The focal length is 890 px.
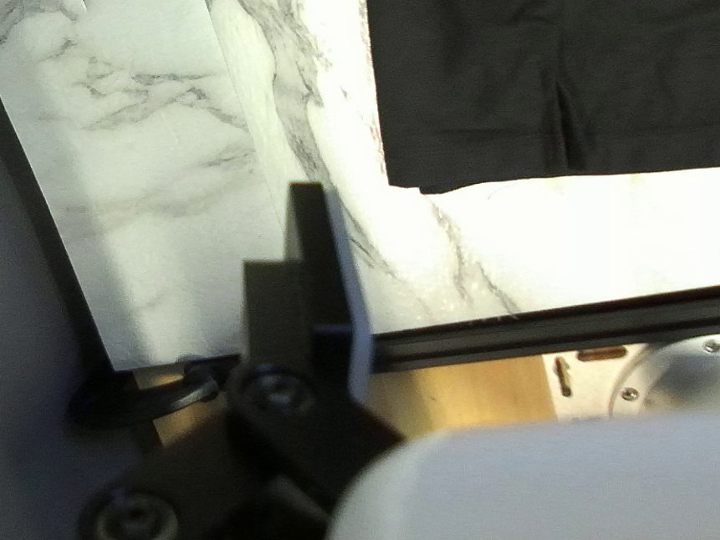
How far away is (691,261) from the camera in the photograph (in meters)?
0.554

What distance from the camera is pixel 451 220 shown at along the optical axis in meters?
0.562

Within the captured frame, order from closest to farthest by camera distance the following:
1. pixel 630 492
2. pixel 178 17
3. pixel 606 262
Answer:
pixel 630 492 < pixel 178 17 < pixel 606 262

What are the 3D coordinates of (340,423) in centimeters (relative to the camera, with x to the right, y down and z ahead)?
(-0.2, 1.7, 10.3)

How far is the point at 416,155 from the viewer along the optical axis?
0.534 m

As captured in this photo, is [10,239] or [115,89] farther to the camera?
[10,239]

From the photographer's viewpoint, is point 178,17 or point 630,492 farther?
point 178,17

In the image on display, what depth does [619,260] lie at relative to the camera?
560mm

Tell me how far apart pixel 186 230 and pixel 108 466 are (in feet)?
0.695

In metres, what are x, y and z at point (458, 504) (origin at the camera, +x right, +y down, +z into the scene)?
(0.008, 0.019, 0.079)

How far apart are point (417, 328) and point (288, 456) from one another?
502mm

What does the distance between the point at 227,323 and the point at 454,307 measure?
15.1cm

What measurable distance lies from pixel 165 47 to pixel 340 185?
134 millimetres

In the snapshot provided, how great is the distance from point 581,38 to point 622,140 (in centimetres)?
6.2

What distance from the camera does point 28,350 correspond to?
604mm

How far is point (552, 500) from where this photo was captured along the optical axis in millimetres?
79

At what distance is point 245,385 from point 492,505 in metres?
0.038

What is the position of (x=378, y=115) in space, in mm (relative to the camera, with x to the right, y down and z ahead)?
(10, -88, 528)

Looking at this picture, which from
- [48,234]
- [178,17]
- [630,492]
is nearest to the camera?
[630,492]

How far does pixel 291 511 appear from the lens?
0.108 meters

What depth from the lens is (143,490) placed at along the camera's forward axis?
0.320 feet

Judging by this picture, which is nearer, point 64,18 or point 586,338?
point 64,18

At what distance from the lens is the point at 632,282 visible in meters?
0.566
